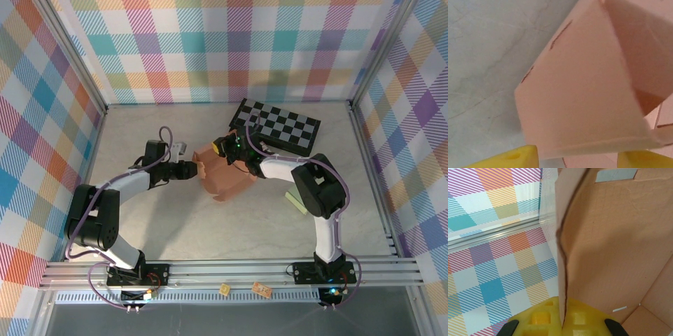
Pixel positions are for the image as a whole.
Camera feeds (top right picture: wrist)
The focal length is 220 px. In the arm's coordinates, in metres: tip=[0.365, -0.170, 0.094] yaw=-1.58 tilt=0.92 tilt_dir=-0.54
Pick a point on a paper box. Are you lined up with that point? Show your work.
Paper box: pixel (579, 85)
Where the gripper would land if lowered vertically: (578, 157)
Gap right in the image ≈ -0.013 m
Gap up in the image ≈ 0.025 m
Image right, in the arm's axes = (cos(yaw), sin(yaw)) = (cos(-1.58), sin(-1.58)) = (-0.009, -1.000)
Image up, in the arm's axes = (-sin(yaw), cos(yaw)) = (1.000, -0.009)
Move = gap right * image right + gap up * image up = -0.013 * (-0.009, -1.000) + 0.025 * (1.000, -0.009) = (0.025, 0.013) m
Goal = tip + move = (0.365, -0.170) + (0.025, 0.013) = (0.390, -0.157) m
Distance to move = sqrt(0.025^2 + 0.013^2) = 0.028 m
Lined up (within 0.02 m)? 0.028 >= 0.02, so no
